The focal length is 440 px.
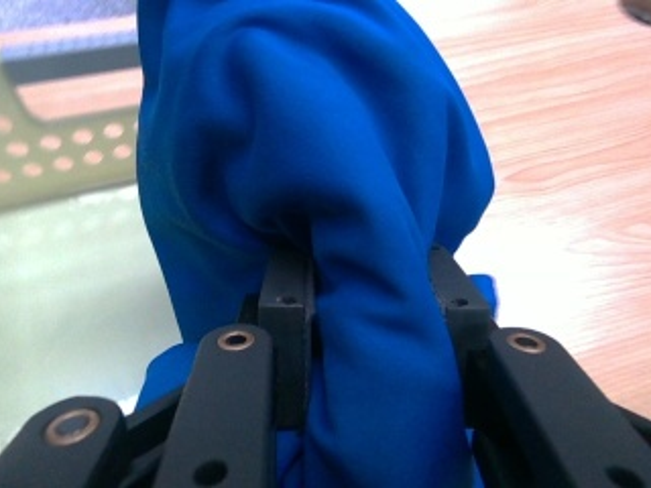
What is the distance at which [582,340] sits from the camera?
0.24 meters

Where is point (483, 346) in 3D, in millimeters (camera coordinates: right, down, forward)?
(28, 18, 79)

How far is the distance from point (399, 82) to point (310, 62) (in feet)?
0.06

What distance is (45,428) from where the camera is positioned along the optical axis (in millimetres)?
56

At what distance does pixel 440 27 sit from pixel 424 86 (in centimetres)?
30.8

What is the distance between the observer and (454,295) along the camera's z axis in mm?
82

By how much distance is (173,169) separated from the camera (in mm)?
92

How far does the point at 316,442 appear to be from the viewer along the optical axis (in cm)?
7.3

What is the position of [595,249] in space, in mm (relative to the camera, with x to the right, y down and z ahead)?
(160, 3, 264)

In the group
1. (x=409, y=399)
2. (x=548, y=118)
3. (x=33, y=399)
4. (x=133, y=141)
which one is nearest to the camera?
(x=409, y=399)

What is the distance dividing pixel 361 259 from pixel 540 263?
0.700ft

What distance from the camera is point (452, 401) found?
0.239 ft

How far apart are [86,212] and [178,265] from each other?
0.15 m

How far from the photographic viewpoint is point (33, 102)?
278mm

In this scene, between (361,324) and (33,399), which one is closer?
(361,324)

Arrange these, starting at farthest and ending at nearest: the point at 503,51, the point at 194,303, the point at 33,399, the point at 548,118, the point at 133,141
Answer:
the point at 503,51
the point at 548,118
the point at 133,141
the point at 33,399
the point at 194,303

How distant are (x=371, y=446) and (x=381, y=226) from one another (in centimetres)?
3.6

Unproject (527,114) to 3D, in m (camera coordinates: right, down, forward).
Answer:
(0.143, -0.091, 0.313)

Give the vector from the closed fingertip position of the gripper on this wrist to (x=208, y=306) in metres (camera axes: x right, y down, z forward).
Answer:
(-0.040, 0.010, 0.009)

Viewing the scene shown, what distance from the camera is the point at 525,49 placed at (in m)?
0.35

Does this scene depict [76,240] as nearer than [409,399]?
No

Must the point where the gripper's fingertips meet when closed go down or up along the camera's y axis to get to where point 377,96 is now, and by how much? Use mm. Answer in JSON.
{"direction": "up", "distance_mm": 37}

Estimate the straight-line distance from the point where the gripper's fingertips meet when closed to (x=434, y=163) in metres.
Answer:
0.04

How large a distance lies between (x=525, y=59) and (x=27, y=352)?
38.0 centimetres

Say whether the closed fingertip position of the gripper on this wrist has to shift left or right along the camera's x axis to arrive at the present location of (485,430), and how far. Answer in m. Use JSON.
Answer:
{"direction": "right", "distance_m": 0.019}

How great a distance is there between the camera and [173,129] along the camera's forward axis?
0.298 feet

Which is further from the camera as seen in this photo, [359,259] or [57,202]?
[57,202]
